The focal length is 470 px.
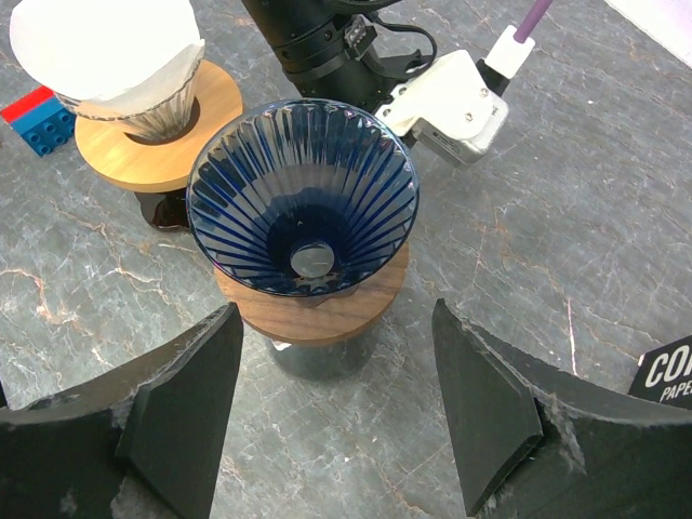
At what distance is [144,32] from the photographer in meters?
0.26

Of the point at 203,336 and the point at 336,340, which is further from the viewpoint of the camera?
the point at 336,340

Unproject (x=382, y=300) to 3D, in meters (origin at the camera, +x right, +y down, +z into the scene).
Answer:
(0.017, 0.019, 0.220)

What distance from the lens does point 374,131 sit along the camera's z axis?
8.19 inches

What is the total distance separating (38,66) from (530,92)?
42.2cm

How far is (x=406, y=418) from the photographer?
33.8 cm

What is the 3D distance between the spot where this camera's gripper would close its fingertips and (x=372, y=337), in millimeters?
219

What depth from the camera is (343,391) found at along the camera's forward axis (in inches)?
13.59

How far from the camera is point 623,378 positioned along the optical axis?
1.151 ft

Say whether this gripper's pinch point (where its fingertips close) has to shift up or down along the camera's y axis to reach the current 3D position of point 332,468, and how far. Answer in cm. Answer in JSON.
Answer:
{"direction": "down", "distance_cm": 12.8}

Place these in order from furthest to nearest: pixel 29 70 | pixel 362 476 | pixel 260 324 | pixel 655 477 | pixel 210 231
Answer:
pixel 362 476
pixel 29 70
pixel 260 324
pixel 210 231
pixel 655 477

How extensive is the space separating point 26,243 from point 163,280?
0.13m

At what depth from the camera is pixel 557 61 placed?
1.612ft

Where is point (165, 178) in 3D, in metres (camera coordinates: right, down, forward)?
(-0.120, -0.054, 0.310)

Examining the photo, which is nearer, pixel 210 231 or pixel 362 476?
pixel 210 231

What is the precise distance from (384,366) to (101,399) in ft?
0.96

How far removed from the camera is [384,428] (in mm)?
335

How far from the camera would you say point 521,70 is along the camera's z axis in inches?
19.10

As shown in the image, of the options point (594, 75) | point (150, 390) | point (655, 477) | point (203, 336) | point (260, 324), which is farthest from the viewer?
point (594, 75)

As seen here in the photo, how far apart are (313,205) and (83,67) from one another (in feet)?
0.48

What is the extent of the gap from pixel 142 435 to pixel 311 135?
17.3 centimetres

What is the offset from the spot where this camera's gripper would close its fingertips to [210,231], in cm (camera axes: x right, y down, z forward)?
(-5.3, -2.9, 4.2)

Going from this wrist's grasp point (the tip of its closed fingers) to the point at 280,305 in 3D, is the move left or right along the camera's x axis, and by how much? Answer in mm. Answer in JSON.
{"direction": "left", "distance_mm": 28}

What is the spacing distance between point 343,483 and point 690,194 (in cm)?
39.2

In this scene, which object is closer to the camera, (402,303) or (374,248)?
(374,248)

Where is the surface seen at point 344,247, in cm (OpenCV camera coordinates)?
(-0.1, -0.6, 24.5)

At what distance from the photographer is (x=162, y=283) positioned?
0.38m
